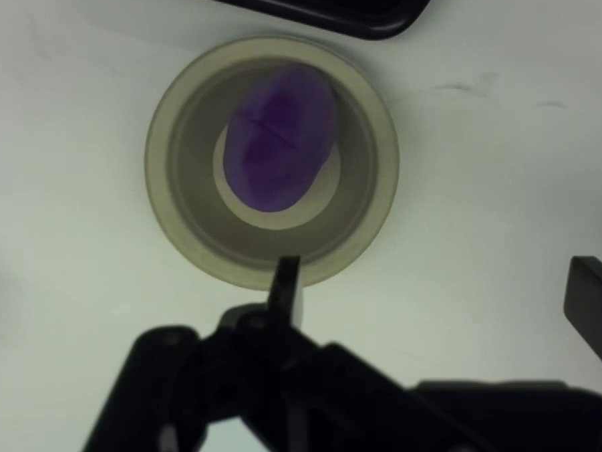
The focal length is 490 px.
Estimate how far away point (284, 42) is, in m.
0.303
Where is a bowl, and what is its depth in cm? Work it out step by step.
Location: (383, 170)
Edge pixels: (144, 172), (398, 152)
Size in the image = √((398 - 144)² + (172 - 152)²) = 255 px
Physical size ≈ 15.7 cm
Depth = focal length · physical size / size in the image = 490 · 15.7 / 255 = 30.2 cm
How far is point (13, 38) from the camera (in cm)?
32.7
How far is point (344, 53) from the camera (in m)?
0.339
